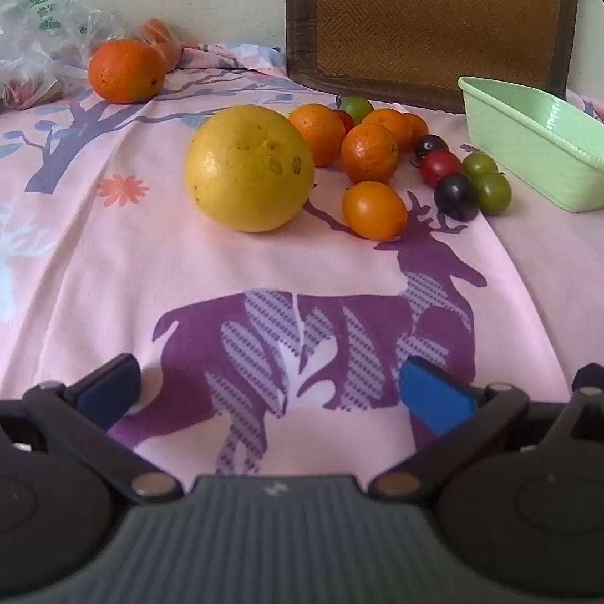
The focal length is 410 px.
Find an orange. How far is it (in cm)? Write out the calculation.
Pixel: (319, 124)
Edge pixels: (306, 104), (336, 157)
Span in the image = sqrt((336 - 306)**2 + (157 - 104)**2) = 61 px
True span ~ 3.9 cm
Depth = focal length * true span / span in the image = 410 * 3.9 / 61 = 26.2 cm
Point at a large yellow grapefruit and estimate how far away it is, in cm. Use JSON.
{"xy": [248, 162], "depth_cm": 17.8}
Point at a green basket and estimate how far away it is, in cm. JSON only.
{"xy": [577, 162], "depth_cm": 22.4}
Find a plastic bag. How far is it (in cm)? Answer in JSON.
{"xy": [16, 46], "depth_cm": 33.0}
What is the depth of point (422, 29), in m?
0.418
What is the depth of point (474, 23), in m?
0.400
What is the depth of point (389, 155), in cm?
23.4
